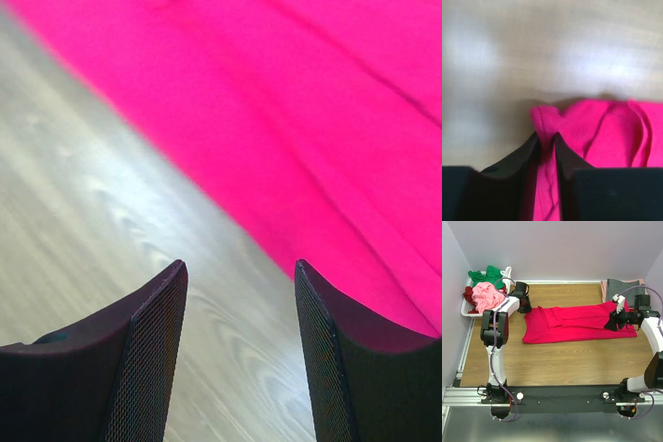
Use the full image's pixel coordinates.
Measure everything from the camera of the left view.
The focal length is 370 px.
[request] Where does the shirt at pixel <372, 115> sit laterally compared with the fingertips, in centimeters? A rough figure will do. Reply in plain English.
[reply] The sideways correction needed to align the end effector with the shirt at pixel <372, 115> is 10 centimeters to the right.
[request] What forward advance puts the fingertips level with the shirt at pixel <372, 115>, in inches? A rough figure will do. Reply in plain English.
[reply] The forward offset of the shirt at pixel <372, 115> from the gripper's fingertips along the approach axis is 6 inches.
